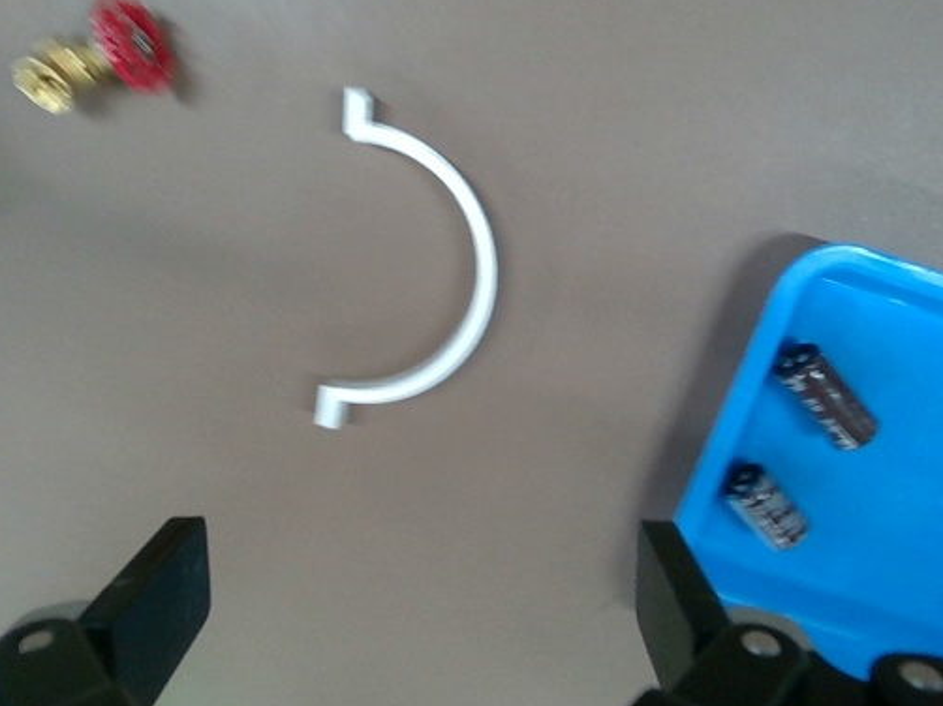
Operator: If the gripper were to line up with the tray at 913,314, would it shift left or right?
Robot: right
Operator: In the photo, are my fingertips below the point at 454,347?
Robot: yes
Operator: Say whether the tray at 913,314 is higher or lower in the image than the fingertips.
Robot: higher
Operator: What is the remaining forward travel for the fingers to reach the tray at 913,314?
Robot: about 26.8 centimetres
